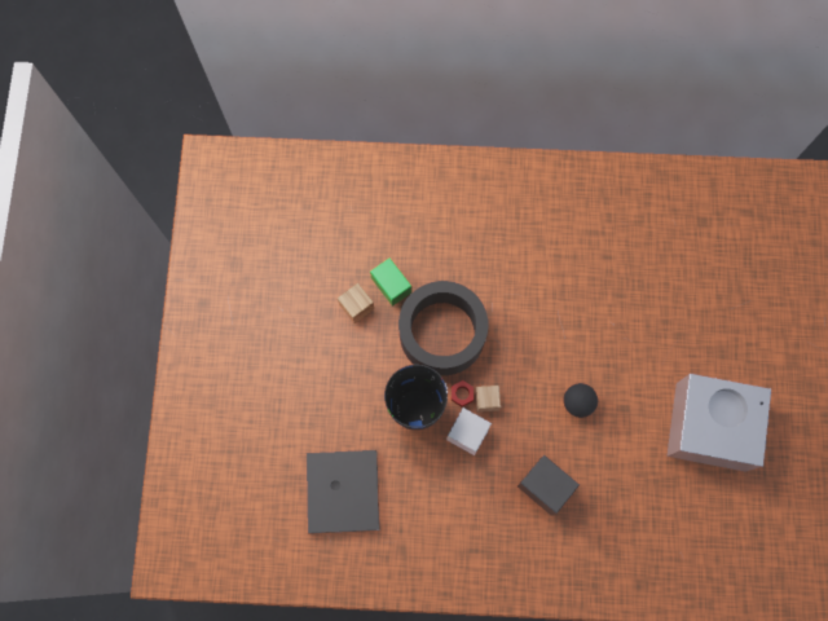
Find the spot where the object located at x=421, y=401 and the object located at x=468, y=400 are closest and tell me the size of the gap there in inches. around 0.7 inches
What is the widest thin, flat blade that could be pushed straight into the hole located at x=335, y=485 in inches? around 0.5 inches
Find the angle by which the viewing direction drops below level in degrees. around 75°
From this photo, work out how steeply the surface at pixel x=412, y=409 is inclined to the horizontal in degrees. around 0°
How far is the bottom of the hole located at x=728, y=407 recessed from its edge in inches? around 0.5 inches
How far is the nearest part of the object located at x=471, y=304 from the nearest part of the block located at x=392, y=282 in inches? around 0.4 inches
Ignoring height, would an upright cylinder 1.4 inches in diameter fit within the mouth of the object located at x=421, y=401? yes
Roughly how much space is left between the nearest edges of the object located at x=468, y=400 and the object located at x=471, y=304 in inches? around 0.5 inches
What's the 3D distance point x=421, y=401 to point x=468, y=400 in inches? around 2.2 inches
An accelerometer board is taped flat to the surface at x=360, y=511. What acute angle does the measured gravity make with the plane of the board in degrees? around 90°
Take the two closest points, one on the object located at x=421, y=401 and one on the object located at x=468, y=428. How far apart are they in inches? around 0.8 inches
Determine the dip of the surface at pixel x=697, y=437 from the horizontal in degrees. around 0°
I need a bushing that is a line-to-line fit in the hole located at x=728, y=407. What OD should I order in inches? around 1.7 inches
